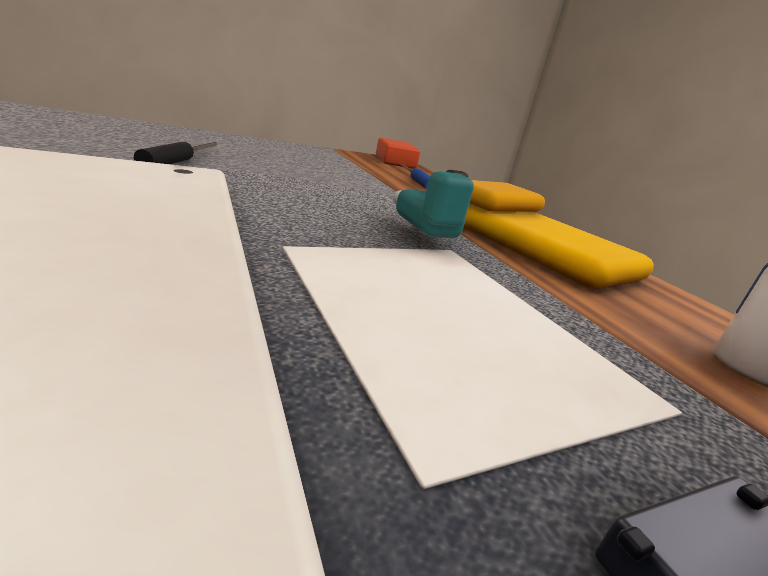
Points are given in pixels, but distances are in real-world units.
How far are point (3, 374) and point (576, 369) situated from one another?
12.47 inches

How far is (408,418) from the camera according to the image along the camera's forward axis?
0.214m

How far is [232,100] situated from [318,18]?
1.732 feet

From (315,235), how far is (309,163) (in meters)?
0.446

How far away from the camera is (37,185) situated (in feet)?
1.206

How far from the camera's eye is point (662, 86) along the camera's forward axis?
1751 mm

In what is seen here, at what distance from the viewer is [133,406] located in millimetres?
163

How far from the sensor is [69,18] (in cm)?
153.6

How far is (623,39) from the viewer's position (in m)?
1.910

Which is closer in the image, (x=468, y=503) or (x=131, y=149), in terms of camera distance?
(x=468, y=503)

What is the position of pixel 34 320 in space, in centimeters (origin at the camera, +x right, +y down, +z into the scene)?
(-16.9, 1.6, 19.9)

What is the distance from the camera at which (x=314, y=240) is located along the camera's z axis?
0.438m

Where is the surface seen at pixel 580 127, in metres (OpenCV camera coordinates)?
(1.013, -0.828, 2.124)

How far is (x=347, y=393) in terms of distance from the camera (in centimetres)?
22.8

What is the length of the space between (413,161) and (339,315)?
824 millimetres

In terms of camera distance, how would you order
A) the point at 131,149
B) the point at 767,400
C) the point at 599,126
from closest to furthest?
the point at 767,400 < the point at 131,149 < the point at 599,126

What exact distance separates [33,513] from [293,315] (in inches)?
7.14

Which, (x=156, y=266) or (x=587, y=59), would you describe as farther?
(x=587, y=59)

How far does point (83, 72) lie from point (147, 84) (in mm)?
219

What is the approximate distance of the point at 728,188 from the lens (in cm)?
153.5

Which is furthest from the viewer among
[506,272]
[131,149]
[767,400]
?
[131,149]

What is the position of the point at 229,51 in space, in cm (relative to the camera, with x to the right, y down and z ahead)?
(-66.2, -101.3, 176.5)

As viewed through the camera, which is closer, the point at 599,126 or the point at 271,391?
the point at 271,391
